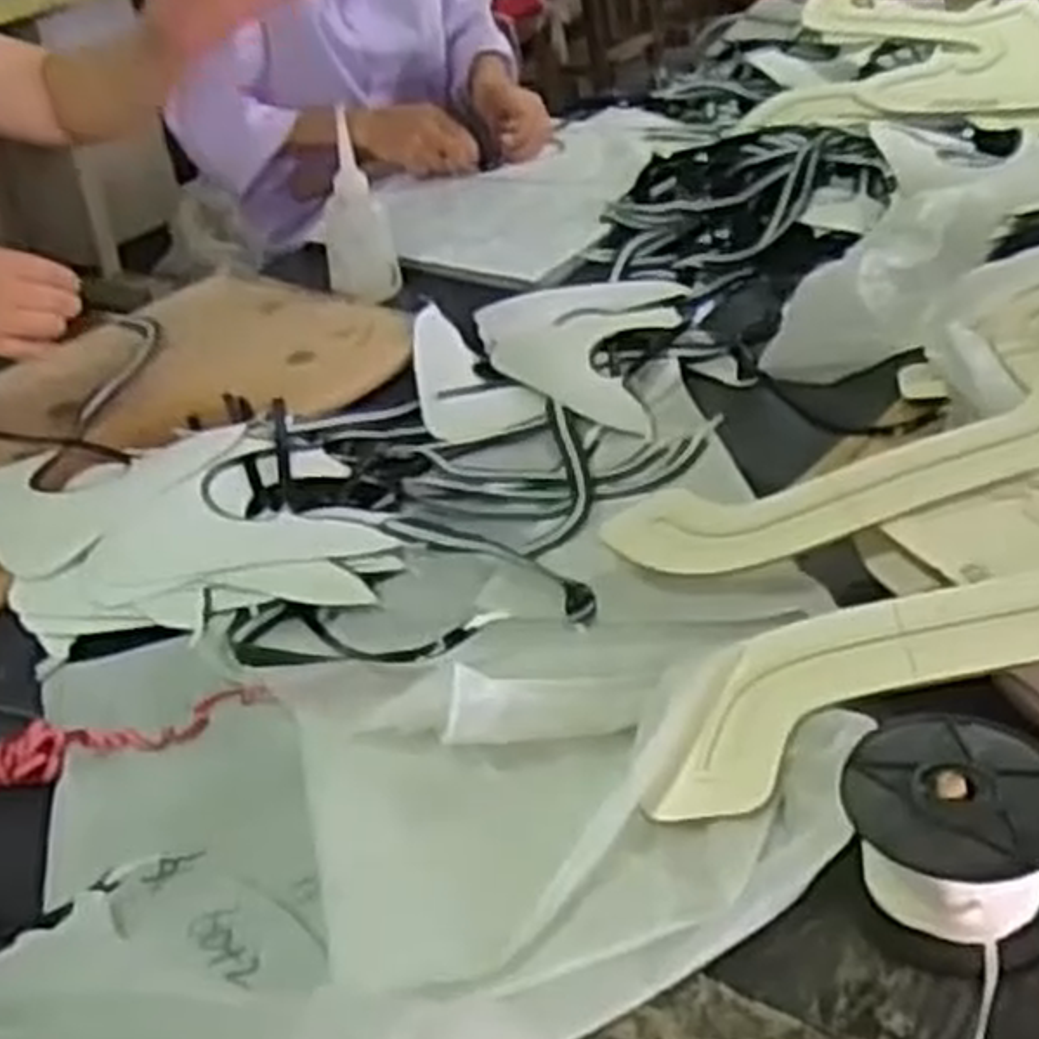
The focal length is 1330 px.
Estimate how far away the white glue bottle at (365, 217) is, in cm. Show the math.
Endpoints: (340, 107), (368, 303)
Physical size ≈ 17.8 cm
Size in the image = sqrt((368 - 340)^2 + (303 - 107)^2) = 198 px
Distance from the camera = focal length * physical size / size in the image = 1330 * 17.8 / 198 = 119.6 cm
